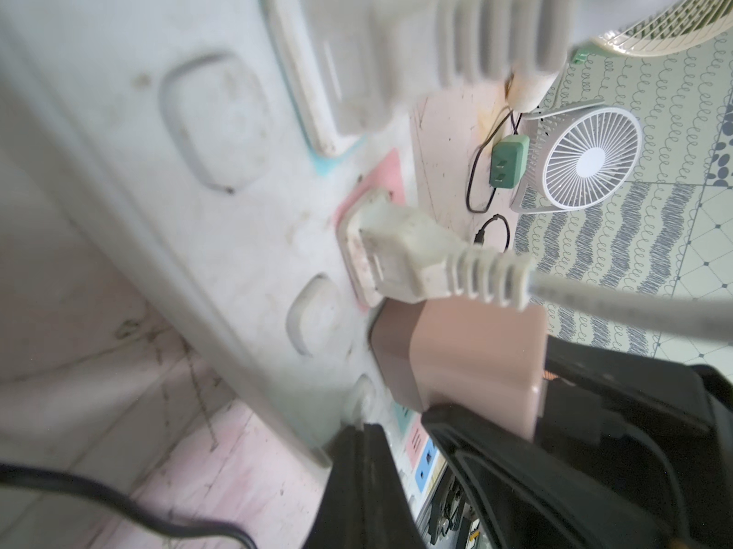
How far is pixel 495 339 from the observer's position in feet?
0.302

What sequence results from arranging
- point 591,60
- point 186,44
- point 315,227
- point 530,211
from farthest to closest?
1. point 591,60
2. point 530,211
3. point 315,227
4. point 186,44

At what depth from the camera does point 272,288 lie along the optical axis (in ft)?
0.202

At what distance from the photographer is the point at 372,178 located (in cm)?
8.0

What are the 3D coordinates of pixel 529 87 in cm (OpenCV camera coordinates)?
(15.3, -16.5, 29.0)

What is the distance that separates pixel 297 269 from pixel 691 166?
0.743 meters

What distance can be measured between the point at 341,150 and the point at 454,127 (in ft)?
0.592

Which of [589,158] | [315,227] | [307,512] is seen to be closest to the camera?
[315,227]

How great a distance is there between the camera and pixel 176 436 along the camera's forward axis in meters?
0.082

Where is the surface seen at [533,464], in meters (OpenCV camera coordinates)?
(0.051, 0.055, 0.097)

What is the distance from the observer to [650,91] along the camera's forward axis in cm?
53.6

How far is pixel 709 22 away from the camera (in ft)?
1.021

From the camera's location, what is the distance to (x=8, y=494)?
0.184ft

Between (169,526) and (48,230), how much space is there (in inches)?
3.11

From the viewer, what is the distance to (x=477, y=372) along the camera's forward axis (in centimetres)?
9.1

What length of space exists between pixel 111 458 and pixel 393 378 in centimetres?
7.7

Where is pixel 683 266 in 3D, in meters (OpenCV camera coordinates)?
(0.552, -0.013, 0.546)

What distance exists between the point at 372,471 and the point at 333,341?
0.030m

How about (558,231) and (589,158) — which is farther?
(558,231)

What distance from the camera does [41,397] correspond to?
57 millimetres

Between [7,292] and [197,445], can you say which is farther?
[197,445]

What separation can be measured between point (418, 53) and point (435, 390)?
8.9 centimetres

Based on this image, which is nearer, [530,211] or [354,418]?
[354,418]
